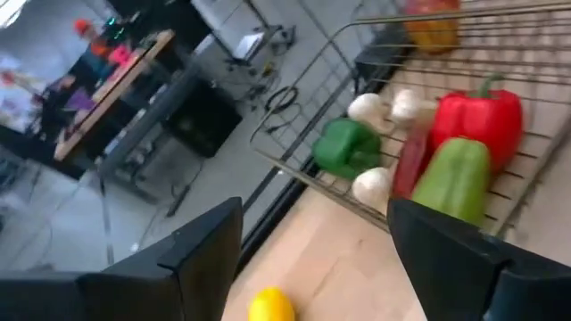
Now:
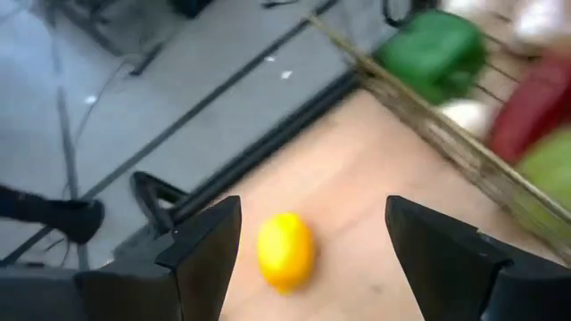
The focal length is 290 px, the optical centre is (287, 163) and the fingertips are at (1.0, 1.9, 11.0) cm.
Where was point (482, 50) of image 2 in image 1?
[371, 134]
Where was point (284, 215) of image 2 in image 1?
[266, 289]
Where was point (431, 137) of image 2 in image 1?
[360, 202]
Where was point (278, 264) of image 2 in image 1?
out of view
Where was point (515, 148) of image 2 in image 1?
[409, 188]
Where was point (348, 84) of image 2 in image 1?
[297, 182]
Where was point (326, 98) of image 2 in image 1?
[286, 195]
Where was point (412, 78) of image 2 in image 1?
[331, 164]
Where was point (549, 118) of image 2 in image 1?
[423, 162]
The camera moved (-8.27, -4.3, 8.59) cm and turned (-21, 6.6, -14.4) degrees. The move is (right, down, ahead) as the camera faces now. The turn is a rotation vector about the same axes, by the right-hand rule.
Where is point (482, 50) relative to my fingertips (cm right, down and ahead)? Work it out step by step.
In image 1: (371, 134)
Lens distortion: small
Without the rotation = (371, 134) rotated by (21, -6.6, 14.4) degrees = (361, 41)
Parallax in x = 361 - 482 = -121 px
Pixels from centre = 361 - 287 = 74 px
Depth = (focal length * move right - pixels from centre * move ahead) / parallax = (290 * (-8.27) - 74 * 8.59) / (-121) = (-2398.3 - 635.66) / (-121) = -3033.96 / (-121) = 25.1 cm
Right of the camera ~ 17.1 cm
Down from the camera ~ -9.9 cm
Offset = (right, down, depth) - fingertips = (17.1, -9.9, 25.1) - (1.0, 1.9, 11.0) = (16.1, -11.8, 14.1) cm
Would the fingertips close on that exact spot? no
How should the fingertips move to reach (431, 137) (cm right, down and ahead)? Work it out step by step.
In image 1: (360, 202)
Lens distortion: small
Without the rotation = (360, 202) rotated by (21, -6.6, 14.4) degrees = (327, 108)
Parallax in x = 327 - 431 = -104 px
Pixels from centre = 327 - 287 = 40 px
Depth = (focal length * move right - pixels from centre * move ahead) / parallax = (290 * (-8.27) - 40 * 8.59) / (-104) = (-2398.3 - 343.6) / (-104) = -2741.9 / (-104) = 26.4 cm
Right of the camera = (x - centre x) * depth / focal length = (431 - 287) * 26.4 / 290 = 13.1 cm
Down from the camera = (y - centre y) * depth / focal length = (137 - 163) * 26.4 / 290 = -2.4 cm
Offset = (right, down, depth) - fingertips = (13.1, -2.4, 26.4) - (1.0, 1.9, 11.0) = (12.1, -4.3, 15.4) cm
Would the fingertips close on that exact spot? no
